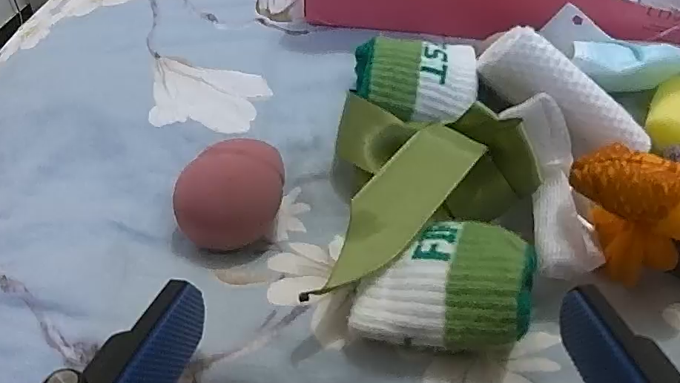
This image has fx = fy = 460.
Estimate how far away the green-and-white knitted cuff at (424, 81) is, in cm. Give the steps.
Actual size: about 5.3 cm
Edges: (356, 74), (477, 87)
Size in pixels = sqrt((477 - 356)^2 + (87 - 74)^2) = 122 px
Distance = focal length * actual size / size in pixels = 460 * 5.3 / 122 = 20.0 cm
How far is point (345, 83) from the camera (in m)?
0.231
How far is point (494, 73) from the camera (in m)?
0.183
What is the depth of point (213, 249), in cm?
15.5
